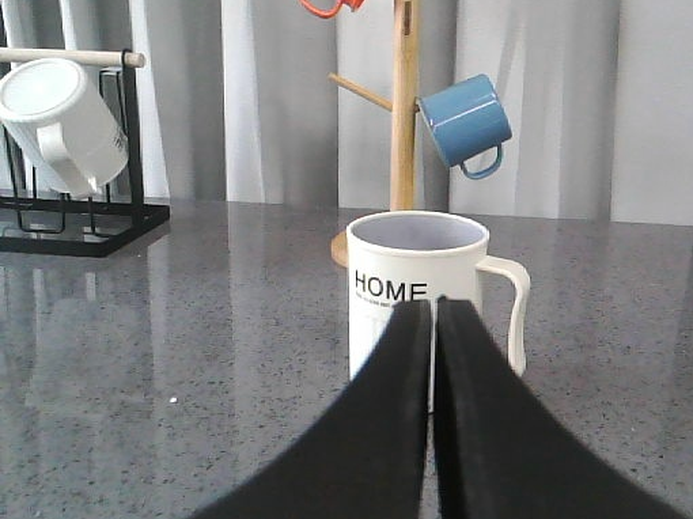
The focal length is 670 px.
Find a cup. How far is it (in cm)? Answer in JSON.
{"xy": [56, 114], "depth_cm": 55.8}
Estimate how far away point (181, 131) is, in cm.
81.8
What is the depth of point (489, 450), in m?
0.07
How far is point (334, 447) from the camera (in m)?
0.07
